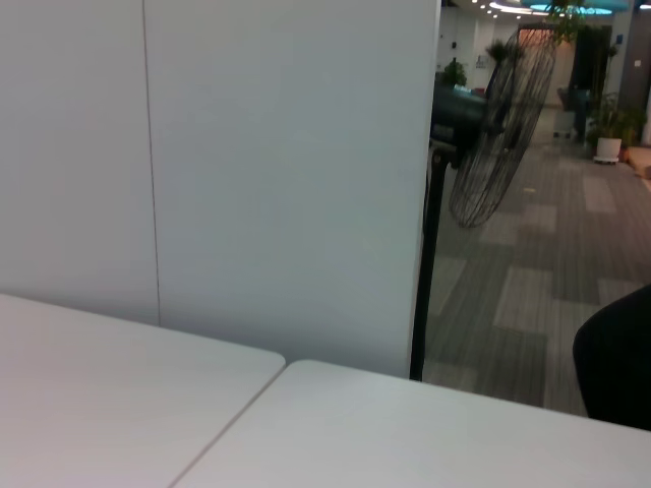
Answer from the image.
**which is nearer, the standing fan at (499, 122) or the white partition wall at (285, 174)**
The white partition wall sits closer.

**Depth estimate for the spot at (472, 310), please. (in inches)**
It's about 115.2 inches away.

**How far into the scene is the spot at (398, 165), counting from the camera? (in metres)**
0.774 metres.

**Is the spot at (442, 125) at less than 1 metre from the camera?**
No

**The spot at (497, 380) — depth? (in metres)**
About 2.298 metres from the camera.

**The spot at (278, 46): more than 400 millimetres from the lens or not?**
Yes

